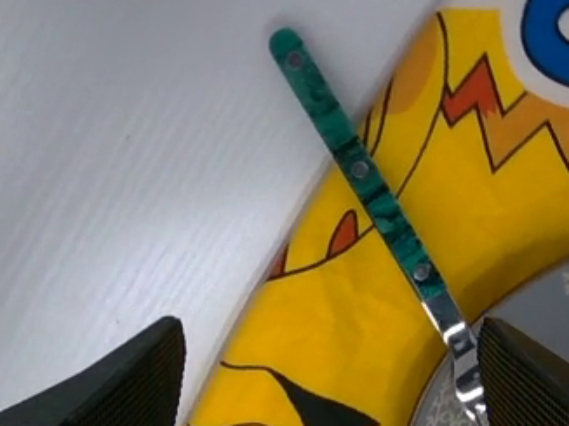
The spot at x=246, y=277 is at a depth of 10.9in.
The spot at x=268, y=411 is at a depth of 11.3in.
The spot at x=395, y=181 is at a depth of 10.6in.
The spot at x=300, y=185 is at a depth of 10.6in.
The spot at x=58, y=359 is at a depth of 11.0in.
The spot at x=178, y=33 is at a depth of 9.8in.
